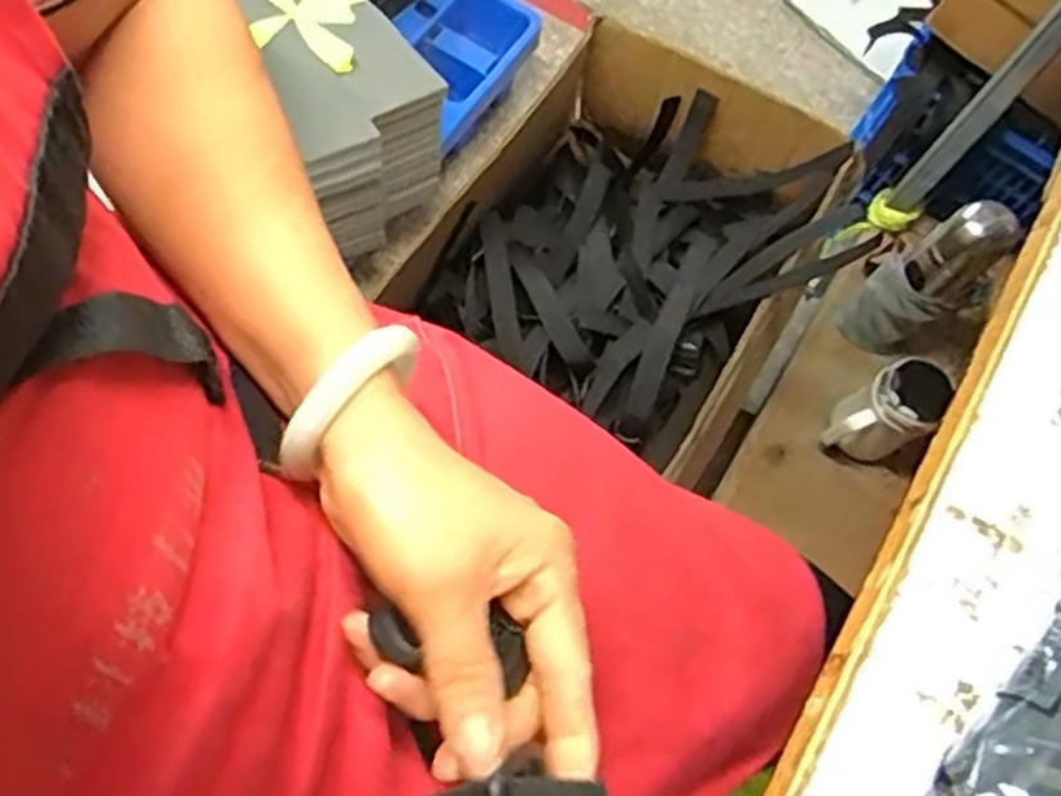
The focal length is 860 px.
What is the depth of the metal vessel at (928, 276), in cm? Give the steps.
Endpoints: (845, 337), (1017, 218)
Physical size ~ 22.6 cm
Size in pixels = sqrt((1017 - 845)**2 + (337 - 218)**2) = 209 px
Depth = focal length * physical size / size in pixels = 860 * 22.6 / 209 = 93.0 cm
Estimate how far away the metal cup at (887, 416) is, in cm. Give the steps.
Endpoints: (828, 452), (940, 367)
Physical size ~ 15.1 cm
Size in pixels = sqrt((940 - 828)**2 + (452 - 367)**2) = 141 px
Depth = focal length * physical size / size in pixels = 860 * 15.1 / 141 = 92.1 cm
